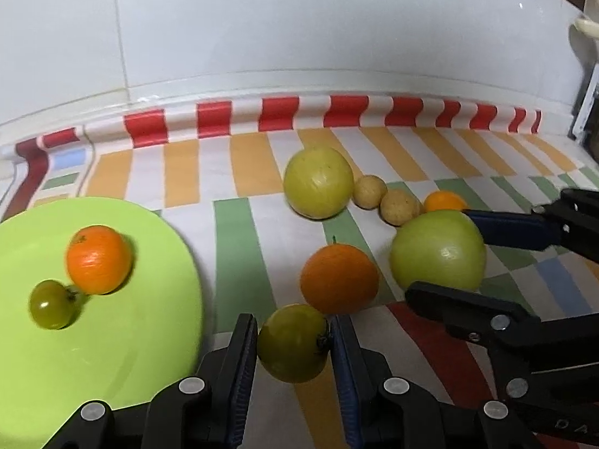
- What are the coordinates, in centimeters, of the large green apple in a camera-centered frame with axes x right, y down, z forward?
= [6.4, 0.6, 13.7]
